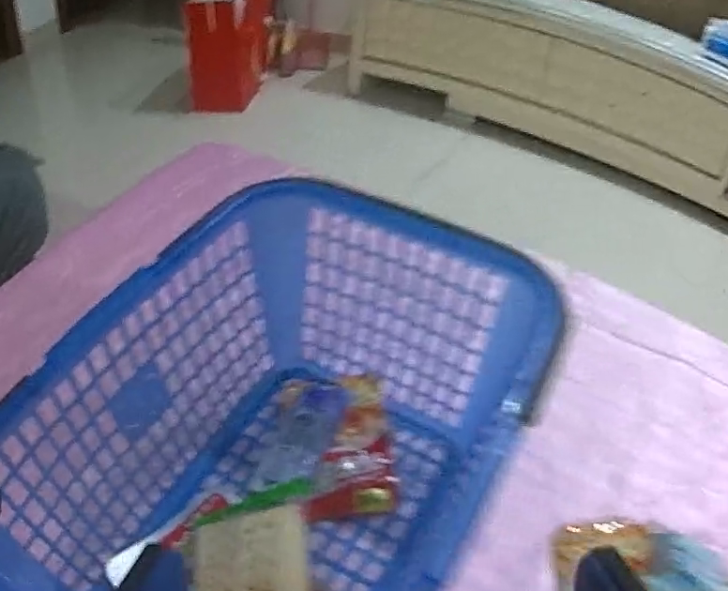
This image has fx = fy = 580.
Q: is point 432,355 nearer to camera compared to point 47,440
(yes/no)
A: No.
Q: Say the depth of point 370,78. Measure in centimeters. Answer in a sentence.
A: Its depth is about 176.3 centimeters.
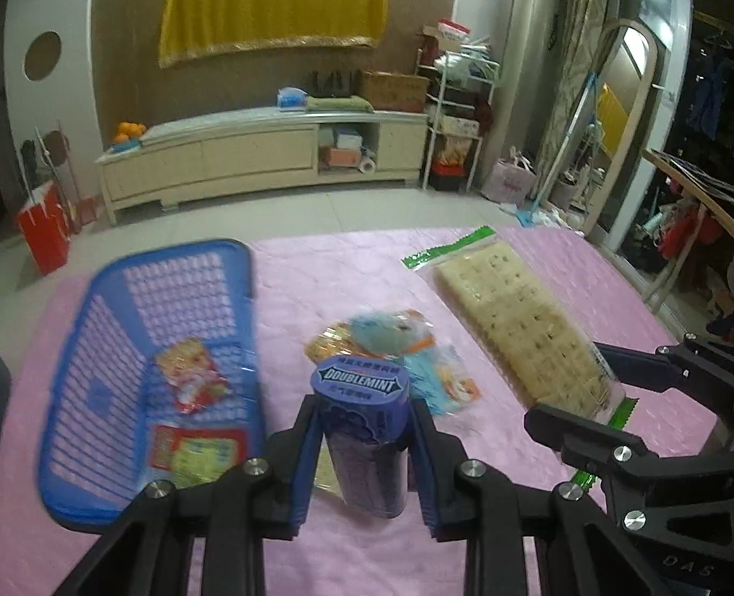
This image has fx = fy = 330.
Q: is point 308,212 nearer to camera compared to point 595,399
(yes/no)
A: No.
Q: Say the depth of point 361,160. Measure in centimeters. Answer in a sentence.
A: Its depth is about 160.8 centimeters.
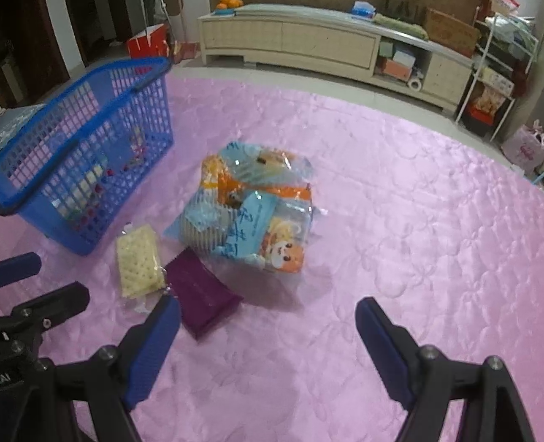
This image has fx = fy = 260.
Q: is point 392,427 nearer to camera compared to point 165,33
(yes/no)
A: Yes.
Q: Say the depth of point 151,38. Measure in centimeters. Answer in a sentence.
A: Its depth is about 120.3 centimeters.
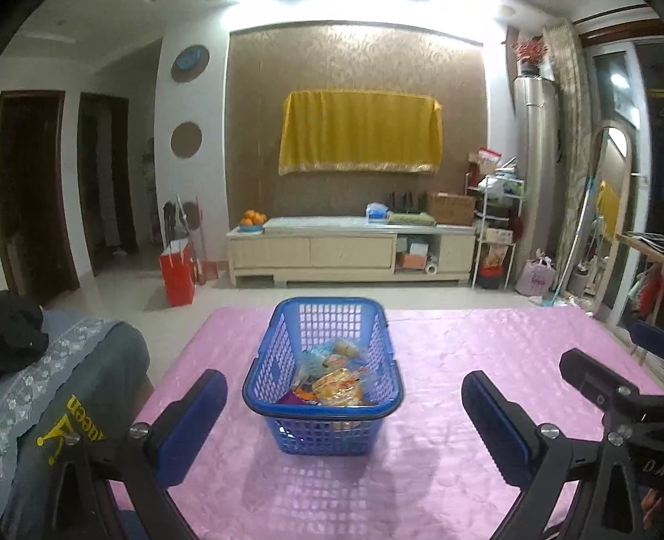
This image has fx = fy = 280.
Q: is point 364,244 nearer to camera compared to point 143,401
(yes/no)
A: No.
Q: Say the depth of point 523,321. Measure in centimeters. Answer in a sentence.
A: Its depth is about 60.7 centimeters.
